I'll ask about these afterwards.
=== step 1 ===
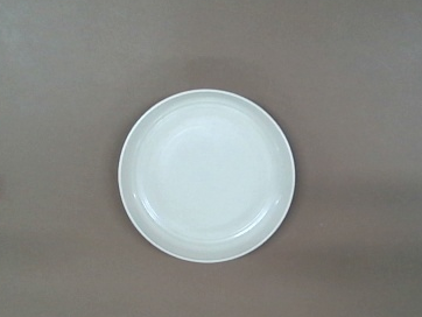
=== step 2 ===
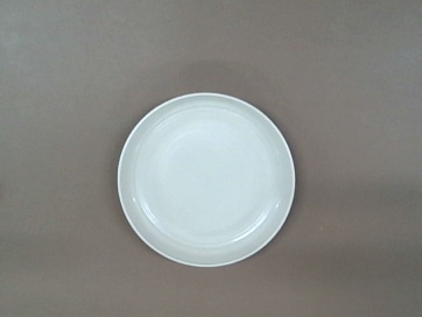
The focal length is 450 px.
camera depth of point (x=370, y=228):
52.9 centimetres
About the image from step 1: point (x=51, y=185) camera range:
54.0 centimetres
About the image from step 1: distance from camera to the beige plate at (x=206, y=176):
52.7 centimetres
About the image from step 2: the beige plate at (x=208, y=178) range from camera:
52.4 centimetres
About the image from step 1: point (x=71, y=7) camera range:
51.2 centimetres
